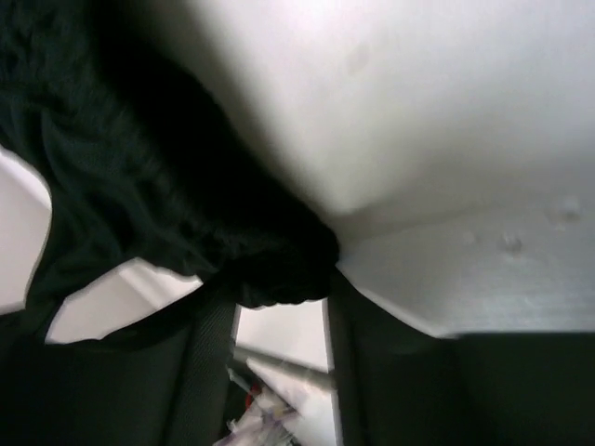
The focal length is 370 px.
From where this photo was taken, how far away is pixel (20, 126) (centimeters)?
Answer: 20.3
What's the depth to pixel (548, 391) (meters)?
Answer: 0.030
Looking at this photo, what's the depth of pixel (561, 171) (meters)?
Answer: 0.071
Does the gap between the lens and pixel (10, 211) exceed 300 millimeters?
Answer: yes
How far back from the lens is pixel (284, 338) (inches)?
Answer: 10.8
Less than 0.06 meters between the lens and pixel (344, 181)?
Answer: no
